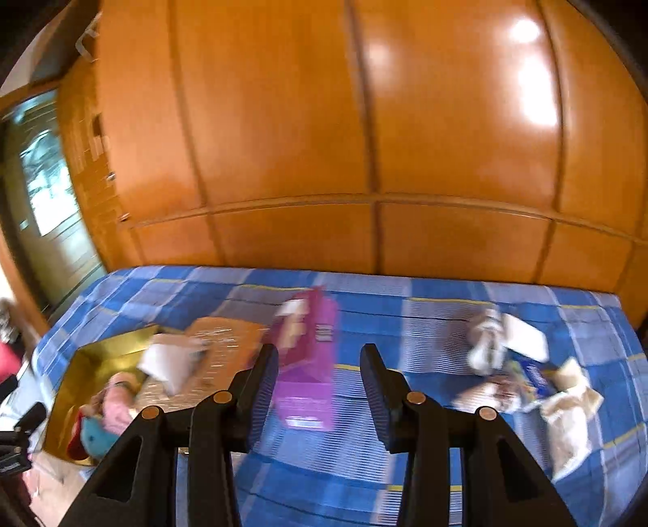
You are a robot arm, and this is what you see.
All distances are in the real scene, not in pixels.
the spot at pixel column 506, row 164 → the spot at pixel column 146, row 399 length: 24.7 inches.
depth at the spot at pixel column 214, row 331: 10.6 inches.
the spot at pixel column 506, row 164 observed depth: 12.2 inches.
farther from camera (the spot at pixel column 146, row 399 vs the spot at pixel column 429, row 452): The spot at pixel column 146, row 399.
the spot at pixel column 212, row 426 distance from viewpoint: 2.4 inches.
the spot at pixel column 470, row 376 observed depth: 11.2 inches.
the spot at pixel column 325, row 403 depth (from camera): 8.2 inches.
